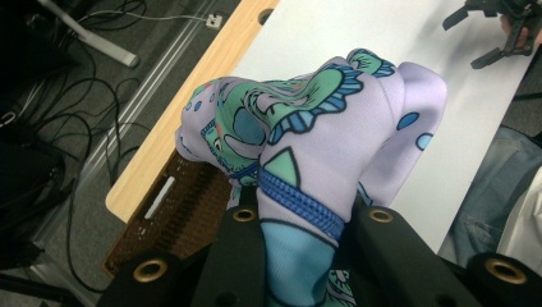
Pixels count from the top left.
**Question:** How much extra depth does the point at 128,119 have over the cloth at pixel 320,134, in cm?
**Answer:** 130.8

**Question:** How far from the camera would you say the point at 414,239 is, in cm?
**Answer:** 6.6

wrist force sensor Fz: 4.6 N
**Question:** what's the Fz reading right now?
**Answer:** 4.6 N

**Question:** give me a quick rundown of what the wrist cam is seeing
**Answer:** The black gripper at the bottom is up against a bunched lavender cloth with a teal and blue cartoon print, above a white tabletop with a wood edge. A brown woven-looking item sits under the cloth on the left, and there are loose cables on the grey floor. Another black gripper-like tool is at the top right, with someone's fingers by it.

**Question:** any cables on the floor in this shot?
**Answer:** Yes, on the left side

**Question:** Checking: how far is the point at 134,237 from my camera right now, in cm?
**Answer:** 44.9

